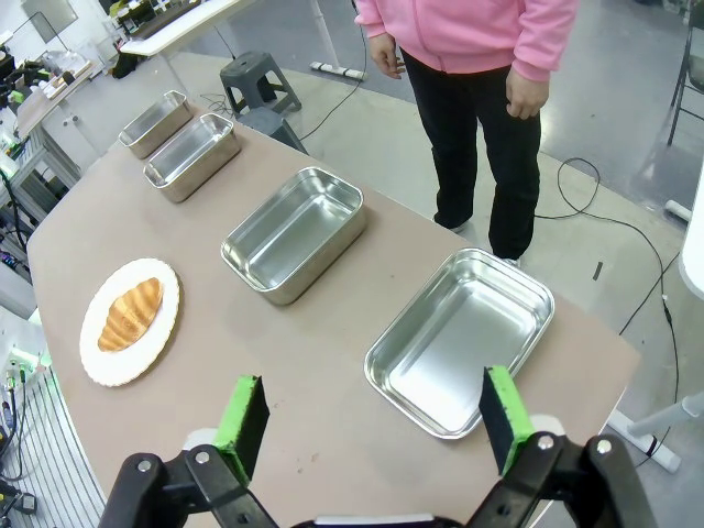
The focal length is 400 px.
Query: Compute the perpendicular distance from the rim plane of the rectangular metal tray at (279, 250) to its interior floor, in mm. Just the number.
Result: 53
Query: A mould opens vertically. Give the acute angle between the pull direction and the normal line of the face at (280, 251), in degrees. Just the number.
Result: 2
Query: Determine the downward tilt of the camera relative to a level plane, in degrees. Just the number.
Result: 55
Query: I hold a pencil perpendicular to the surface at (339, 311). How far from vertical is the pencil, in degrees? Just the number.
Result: 0
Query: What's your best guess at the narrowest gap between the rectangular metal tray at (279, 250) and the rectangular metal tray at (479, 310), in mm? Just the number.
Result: 127
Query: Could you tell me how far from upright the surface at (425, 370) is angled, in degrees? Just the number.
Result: 89
